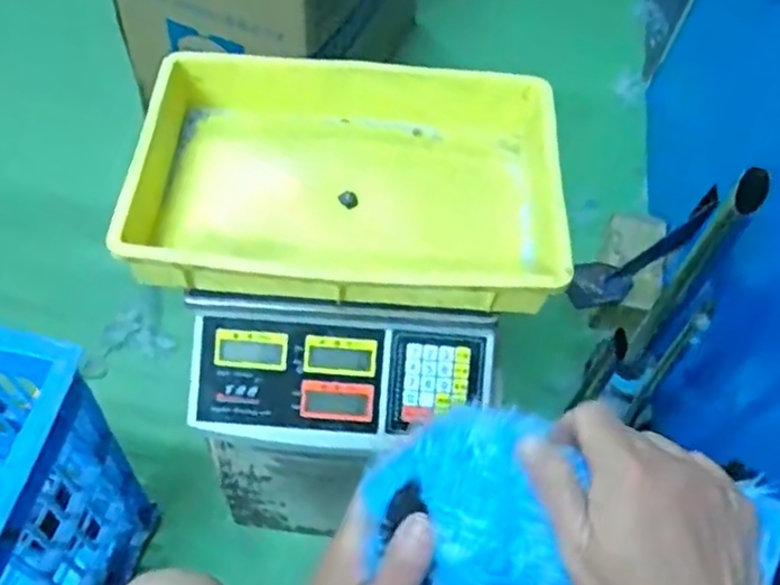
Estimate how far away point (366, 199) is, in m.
0.608
